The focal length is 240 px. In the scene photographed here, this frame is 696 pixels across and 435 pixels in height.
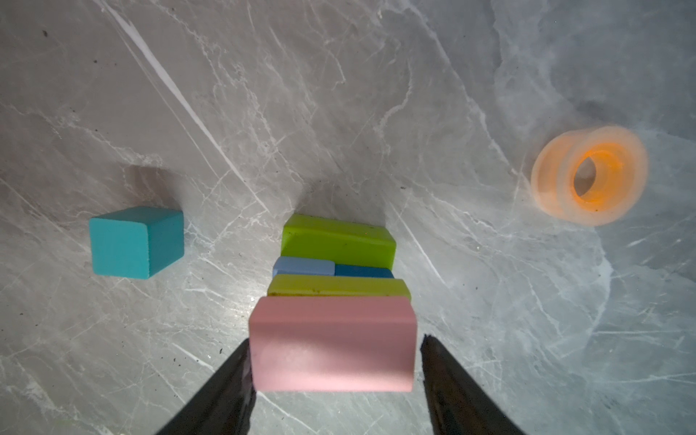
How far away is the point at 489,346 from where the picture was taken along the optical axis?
0.175 m

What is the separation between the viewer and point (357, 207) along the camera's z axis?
155mm

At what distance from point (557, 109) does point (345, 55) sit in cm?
13.0

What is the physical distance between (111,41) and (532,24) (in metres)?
0.237

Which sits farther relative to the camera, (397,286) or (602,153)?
(602,153)

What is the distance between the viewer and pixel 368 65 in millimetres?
140

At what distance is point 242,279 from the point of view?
16.4 centimetres

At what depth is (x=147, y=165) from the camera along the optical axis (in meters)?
0.150

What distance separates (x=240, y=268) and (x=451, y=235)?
0.140 metres

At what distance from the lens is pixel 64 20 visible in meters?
0.135

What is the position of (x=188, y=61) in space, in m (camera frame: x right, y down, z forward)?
(-0.087, -0.080, 0.139)

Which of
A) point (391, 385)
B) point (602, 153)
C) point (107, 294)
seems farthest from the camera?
point (107, 294)

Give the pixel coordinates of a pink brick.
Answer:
[334, 343]

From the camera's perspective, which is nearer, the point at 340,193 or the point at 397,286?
the point at 397,286

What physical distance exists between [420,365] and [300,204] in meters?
0.139

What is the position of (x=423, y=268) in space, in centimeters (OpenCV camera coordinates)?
(5.6, 3.6, 16.3)

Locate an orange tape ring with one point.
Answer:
[589,175]

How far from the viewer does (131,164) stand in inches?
5.89

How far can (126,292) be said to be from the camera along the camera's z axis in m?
0.165
